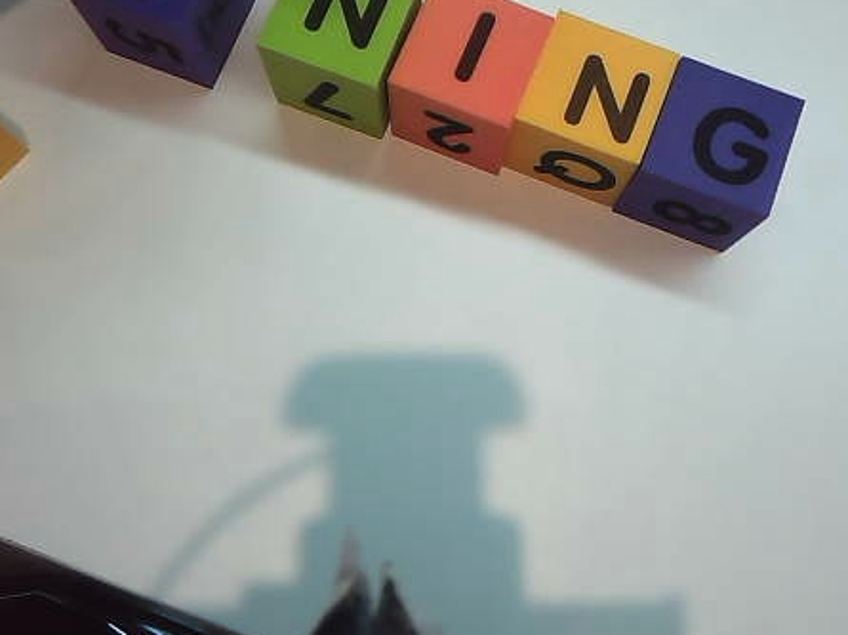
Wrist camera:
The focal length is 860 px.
From the tips of the fingers, how far is it to the orange block at 473,44, in mm? Tell me briefly.
Answer:
About 271 millimetres from the orange block at 473,44.
I want to know the distance between the gripper fingertips and the green cube at 342,16. Give it in mm. Tell me briefly.
Answer:
278 millimetres away.
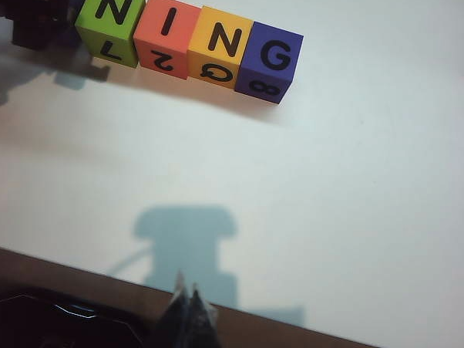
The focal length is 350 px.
From the tips of the fingers, how far is it to the green cube at 110,14, in mm? Tell me briefly.
Answer:
About 304 millimetres from the green cube at 110,14.
I want to know the distance between the gripper fingertips and the red-orange cube at 163,33. Give it in mm. Tell me briefly.
Answer:
282 millimetres away.
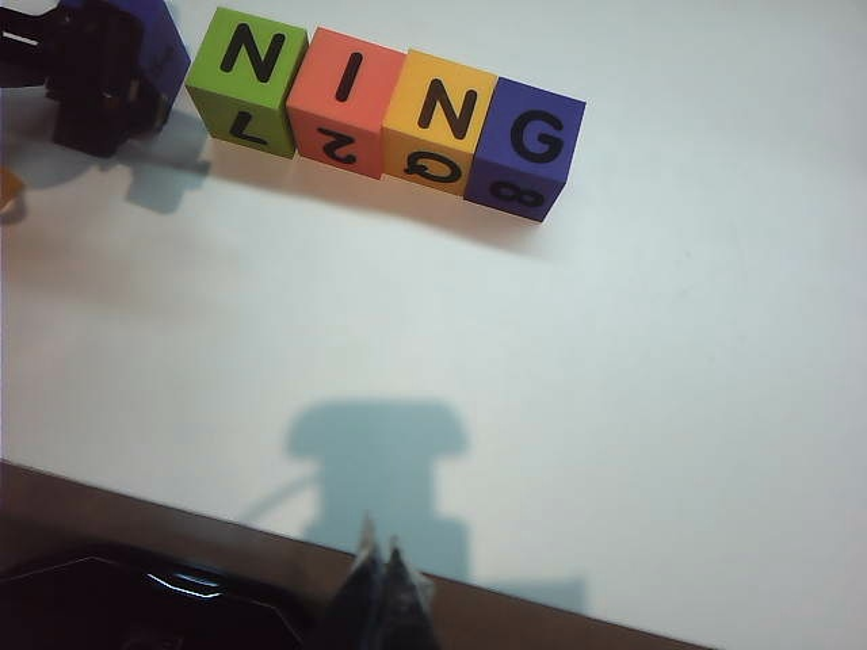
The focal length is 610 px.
From the tips of the fingers, how far is it to the red-orange cube at 339,100, in mm? Tell me briefly.
Answer:
About 282 millimetres from the red-orange cube at 339,100.
I want to know the distance between the gripper fingertips and the blue block at 524,149. Give it in mm. Tell me briefly.
Answer:
274 millimetres away.
